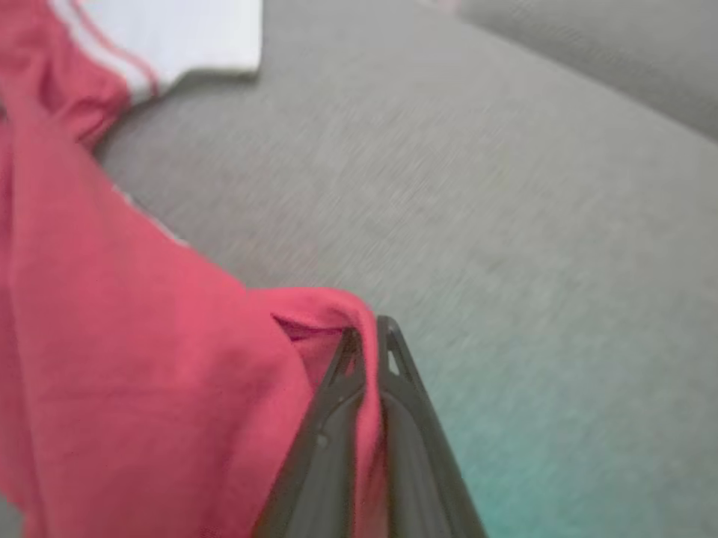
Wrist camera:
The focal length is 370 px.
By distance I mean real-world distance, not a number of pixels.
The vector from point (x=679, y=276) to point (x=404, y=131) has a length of 0.152 m.
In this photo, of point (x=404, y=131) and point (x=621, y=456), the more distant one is point (x=404, y=131).
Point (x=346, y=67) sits 0.234 m from the camera.
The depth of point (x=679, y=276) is 0.165 m.
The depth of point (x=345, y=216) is 0.168 m.
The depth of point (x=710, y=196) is 0.199 m.
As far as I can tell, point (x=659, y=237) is 0.177 m from the camera.
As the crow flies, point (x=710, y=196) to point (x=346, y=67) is 0.224 m.
